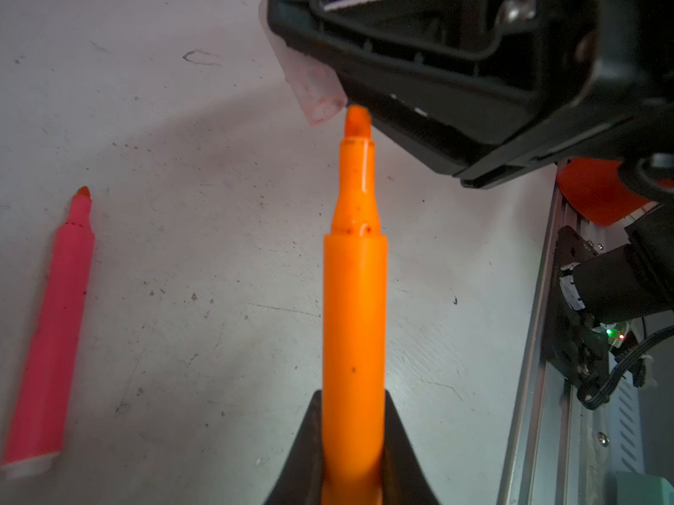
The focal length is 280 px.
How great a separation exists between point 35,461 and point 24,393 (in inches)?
0.94

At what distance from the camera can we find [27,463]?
111 mm

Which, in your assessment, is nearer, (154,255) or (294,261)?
(154,255)

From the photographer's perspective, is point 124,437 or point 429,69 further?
point 124,437

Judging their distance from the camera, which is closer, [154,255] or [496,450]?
[154,255]

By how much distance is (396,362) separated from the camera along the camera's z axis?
0.194 meters

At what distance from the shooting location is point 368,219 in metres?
0.060

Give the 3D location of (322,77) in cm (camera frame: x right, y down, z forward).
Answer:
(-0.5, -5.2, 8.9)

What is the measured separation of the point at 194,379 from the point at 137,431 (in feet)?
0.091

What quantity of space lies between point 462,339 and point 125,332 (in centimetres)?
22.1

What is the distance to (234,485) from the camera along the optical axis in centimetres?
13.6

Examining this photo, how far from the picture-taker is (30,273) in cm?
14.1

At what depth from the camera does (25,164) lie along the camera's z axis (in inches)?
6.34

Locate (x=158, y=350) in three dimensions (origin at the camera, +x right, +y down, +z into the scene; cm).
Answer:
(-8.9, 4.6, 14.6)

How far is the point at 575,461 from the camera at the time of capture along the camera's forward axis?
213mm

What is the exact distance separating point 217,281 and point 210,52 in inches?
8.00

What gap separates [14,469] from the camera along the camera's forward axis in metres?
0.112

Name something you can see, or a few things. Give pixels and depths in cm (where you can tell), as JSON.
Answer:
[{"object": "orange pen", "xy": [354, 306]}, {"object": "pale translucent pen cap", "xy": [317, 91], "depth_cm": 9.0}, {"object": "uncapped pink pen", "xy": [49, 333], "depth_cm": 12.5}]
